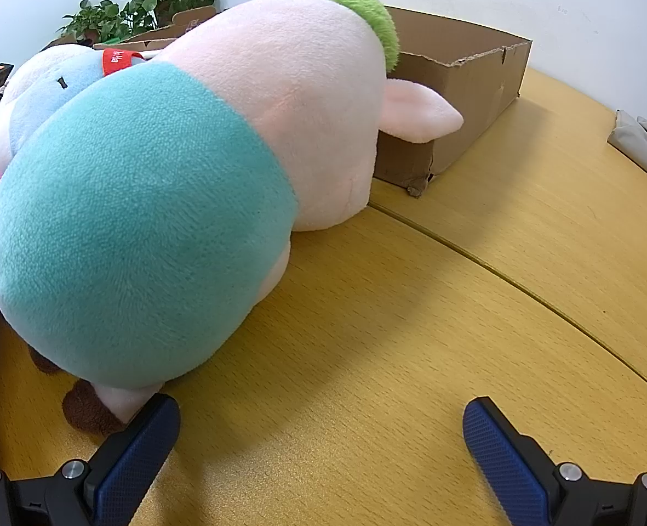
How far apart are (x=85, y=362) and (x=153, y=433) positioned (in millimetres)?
30

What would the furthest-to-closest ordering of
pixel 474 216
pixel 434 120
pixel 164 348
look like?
pixel 474 216, pixel 434 120, pixel 164 348

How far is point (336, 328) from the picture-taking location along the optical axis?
0.134m

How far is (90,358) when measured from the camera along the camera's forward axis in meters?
0.071

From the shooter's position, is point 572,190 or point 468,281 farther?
point 572,190

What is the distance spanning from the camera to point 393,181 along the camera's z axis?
0.649ft

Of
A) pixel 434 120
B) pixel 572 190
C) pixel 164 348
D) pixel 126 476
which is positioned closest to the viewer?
pixel 126 476

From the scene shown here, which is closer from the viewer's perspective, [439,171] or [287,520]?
[287,520]

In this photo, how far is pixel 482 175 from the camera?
8.43 inches

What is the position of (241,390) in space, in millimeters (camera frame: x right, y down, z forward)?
(-31, 47, 117)

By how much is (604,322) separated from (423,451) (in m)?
0.125

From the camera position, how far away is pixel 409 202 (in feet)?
0.622

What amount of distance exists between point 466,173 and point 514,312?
0.375 ft

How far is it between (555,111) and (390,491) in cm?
49.8

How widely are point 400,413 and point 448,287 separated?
64mm

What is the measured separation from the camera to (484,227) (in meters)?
0.176

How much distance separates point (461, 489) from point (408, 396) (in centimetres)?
4.1

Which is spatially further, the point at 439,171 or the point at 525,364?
the point at 439,171

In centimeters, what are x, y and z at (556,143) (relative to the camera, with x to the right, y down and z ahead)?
(23.9, -12.9, 27.1)

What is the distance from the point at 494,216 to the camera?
0.183 meters

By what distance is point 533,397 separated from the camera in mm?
110

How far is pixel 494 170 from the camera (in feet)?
0.719

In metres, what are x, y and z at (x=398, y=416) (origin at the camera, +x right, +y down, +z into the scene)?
(0.027, 0.054, 0.109)
